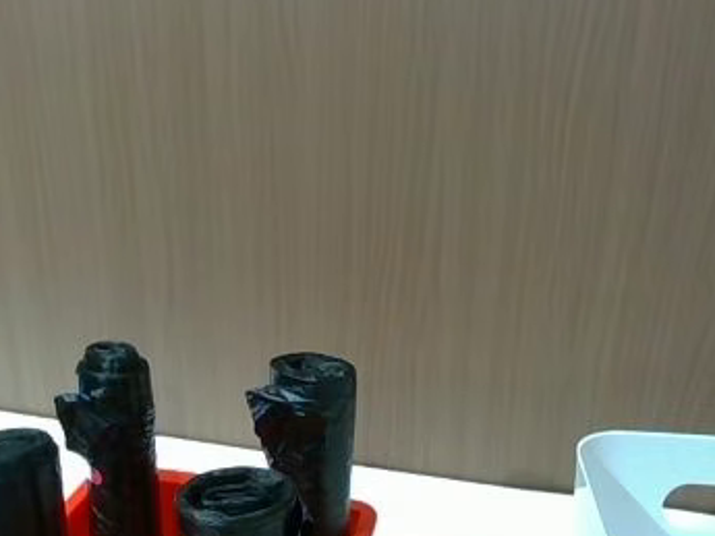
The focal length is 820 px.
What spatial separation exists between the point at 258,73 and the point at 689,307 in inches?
12.81

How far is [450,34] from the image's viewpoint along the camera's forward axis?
1.765 ft

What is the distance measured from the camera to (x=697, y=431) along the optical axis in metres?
0.572

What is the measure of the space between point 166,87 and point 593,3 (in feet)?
0.944

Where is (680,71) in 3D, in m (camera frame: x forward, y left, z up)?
(0.515, -0.189, 0.115)

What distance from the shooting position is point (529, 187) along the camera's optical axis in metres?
0.553

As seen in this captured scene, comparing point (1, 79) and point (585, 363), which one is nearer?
point (585, 363)

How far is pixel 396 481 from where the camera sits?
0.621 metres

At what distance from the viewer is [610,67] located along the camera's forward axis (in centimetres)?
52.3

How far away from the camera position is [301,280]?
1.994 feet

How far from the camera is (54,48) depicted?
600 mm

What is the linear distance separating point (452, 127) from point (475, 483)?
26.6 cm

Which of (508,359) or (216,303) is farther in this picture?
(216,303)

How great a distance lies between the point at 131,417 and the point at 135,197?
239 mm

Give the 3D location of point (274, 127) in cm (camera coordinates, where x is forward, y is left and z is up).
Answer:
(58.0, 5.9, 9.8)

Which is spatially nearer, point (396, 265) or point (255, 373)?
point (396, 265)

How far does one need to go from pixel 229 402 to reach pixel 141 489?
0.212 meters

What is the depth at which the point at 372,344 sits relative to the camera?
609 mm

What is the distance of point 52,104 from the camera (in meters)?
0.612

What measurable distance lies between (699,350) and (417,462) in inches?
8.39

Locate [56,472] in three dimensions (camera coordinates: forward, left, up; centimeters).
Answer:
(33.4, 12.9, -8.8)
